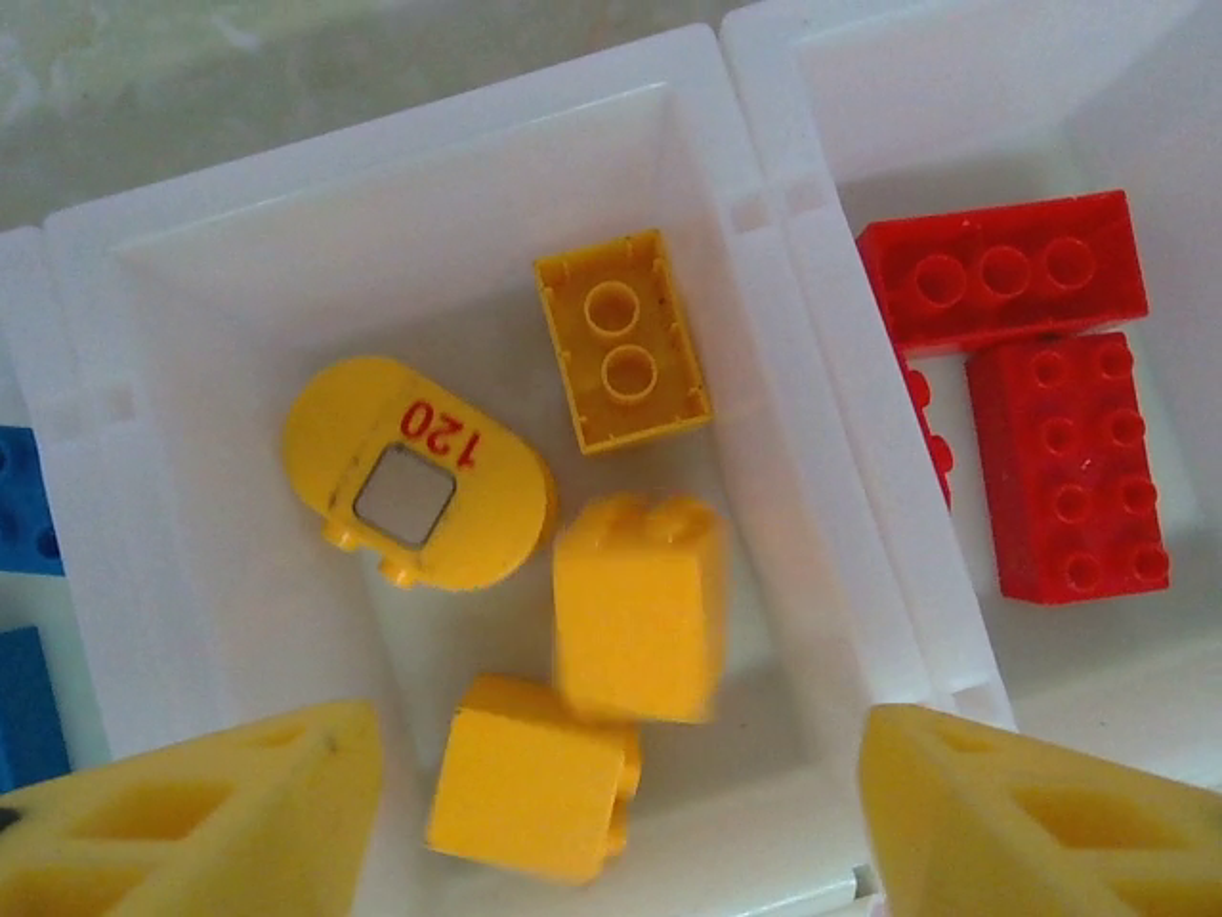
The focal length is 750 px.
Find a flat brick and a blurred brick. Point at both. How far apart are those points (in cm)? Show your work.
Flat brick: pixel (621, 341), depth ≈ 18.2 cm
Blurred brick: pixel (640, 604), depth ≈ 16.5 cm
Difference across the image ≈ 6.1 cm
Depth difference = 18.2 − 16.5 = 1.7 cm
Total distance = √(difference across the image² + depth difference²) = √(6.1² + 1.7²) = 6.3 cm
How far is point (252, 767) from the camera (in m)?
0.07
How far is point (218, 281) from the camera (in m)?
0.15
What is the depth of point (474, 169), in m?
0.14
